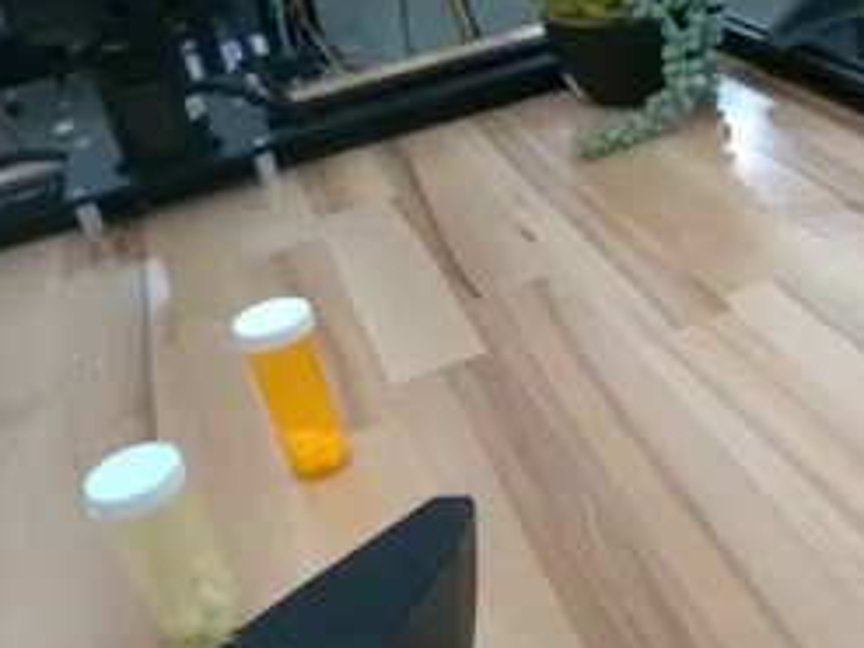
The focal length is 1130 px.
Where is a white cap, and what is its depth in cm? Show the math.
Location: (134, 481)
Opposite edges: (89, 498), (185, 465)
Size in the image = √((185 - 89)² + (498 - 465)²) = 102 px
Real size ≈ 2.6 cm
Depth = focal length × real size / size in the image = 1130 × 2.6 / 102 = 28.8 cm
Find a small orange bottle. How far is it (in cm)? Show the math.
Location: (274, 327)
Opposite edges: (263, 301), (335, 468)
Size in the image = √((335 - 263)² + (468 - 301)²) = 182 px
Real size ≈ 6.6 cm
Depth = focal length × real size / size in the image = 1130 × 6.6 / 182 = 41.0 cm
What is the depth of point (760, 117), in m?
0.64
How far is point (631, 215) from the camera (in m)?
0.56
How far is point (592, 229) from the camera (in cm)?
54.9
